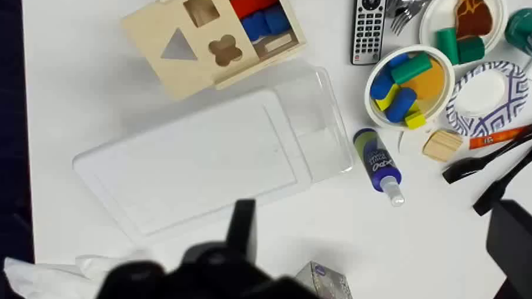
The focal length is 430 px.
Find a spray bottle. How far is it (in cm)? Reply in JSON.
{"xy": [374, 160], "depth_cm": 74.4}
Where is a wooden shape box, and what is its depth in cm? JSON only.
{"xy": [228, 30], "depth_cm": 55.2}
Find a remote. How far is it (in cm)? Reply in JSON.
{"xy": [370, 10], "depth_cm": 67.6}
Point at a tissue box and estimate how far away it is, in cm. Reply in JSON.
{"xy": [324, 285], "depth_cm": 95.9}
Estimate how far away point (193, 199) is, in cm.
71.2
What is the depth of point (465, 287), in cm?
113.7
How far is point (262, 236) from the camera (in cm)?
94.7
